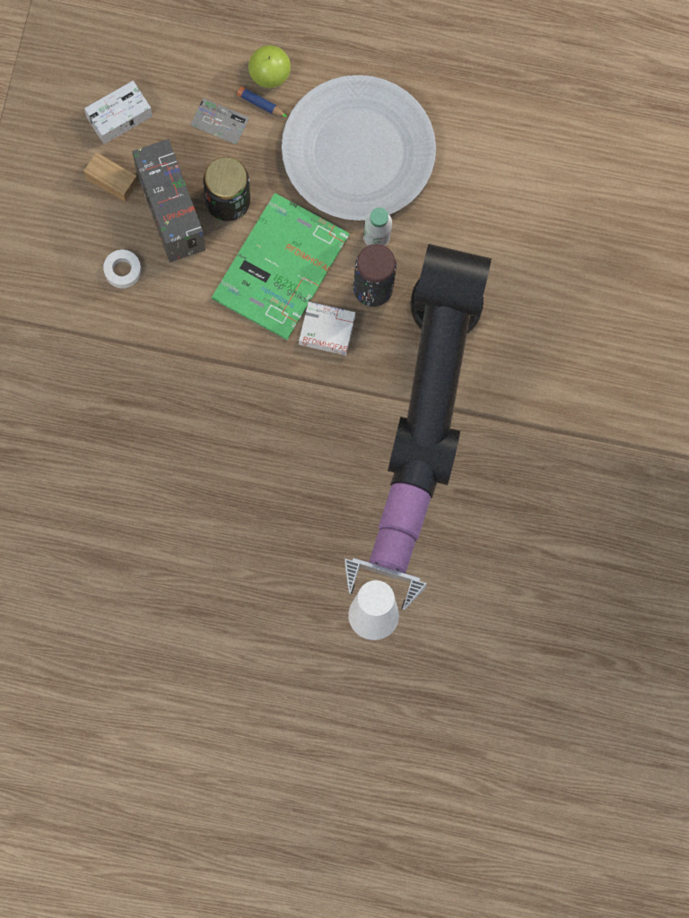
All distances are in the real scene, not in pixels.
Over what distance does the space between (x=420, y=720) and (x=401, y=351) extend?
34.77 inches

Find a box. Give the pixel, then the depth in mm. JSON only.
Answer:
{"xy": [118, 112], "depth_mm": 3419}

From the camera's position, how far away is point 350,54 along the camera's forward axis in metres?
4.245

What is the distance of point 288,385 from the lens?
4.084 m

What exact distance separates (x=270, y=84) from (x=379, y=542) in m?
0.819

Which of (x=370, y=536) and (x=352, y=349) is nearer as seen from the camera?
(x=352, y=349)

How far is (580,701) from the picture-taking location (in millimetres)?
3959

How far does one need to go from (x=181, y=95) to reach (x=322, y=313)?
46.0cm

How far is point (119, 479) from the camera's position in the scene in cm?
403.3

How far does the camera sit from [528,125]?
3.476m

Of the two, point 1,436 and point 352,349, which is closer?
point 352,349

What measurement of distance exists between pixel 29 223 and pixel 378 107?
62.0cm

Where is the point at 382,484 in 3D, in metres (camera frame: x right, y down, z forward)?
(0.075, 0.050, 4.044)

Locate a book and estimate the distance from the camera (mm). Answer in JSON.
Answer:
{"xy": [280, 266], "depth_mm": 3400}

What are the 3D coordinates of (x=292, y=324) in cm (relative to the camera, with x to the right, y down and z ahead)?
(-8.5, -22.3, 337.8)

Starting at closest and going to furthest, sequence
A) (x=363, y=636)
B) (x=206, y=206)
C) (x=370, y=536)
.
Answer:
(x=363, y=636)
(x=206, y=206)
(x=370, y=536)

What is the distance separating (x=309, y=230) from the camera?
3.415m

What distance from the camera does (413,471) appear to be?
10.552ft

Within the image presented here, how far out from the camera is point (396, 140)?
11.352 ft
